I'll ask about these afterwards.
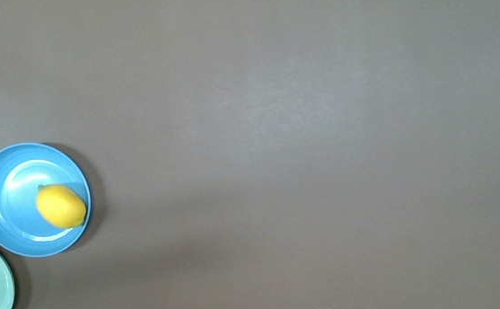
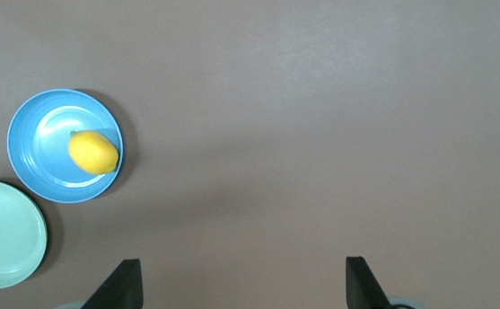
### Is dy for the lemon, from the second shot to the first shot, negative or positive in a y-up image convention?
negative

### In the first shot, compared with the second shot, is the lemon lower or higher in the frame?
lower

